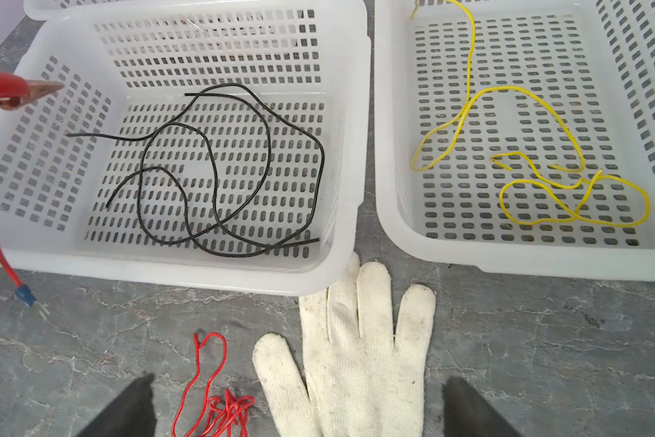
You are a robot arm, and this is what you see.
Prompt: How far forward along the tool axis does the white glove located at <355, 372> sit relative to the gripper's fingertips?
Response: 13.3 centimetres

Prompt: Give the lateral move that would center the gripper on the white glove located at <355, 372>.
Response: Right by 5.0 centimetres

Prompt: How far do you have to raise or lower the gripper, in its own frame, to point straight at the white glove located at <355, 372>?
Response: Down by 16.1 centimetres

